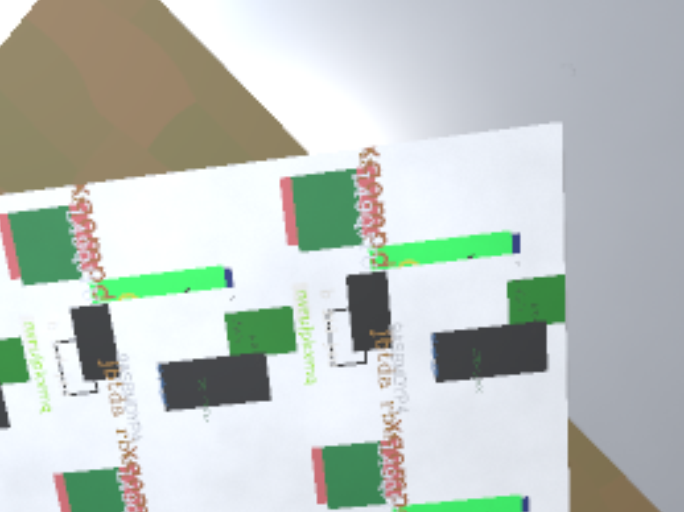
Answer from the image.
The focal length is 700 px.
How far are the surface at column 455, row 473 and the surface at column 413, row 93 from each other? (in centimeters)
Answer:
~17.5 cm
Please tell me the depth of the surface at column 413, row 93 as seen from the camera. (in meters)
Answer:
~0.307 m
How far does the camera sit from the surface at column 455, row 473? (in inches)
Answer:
~13.1 in
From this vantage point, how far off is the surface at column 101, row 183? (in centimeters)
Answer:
~30.0 cm
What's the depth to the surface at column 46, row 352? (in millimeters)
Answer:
~308 mm
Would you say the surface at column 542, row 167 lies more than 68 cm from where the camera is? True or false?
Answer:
false
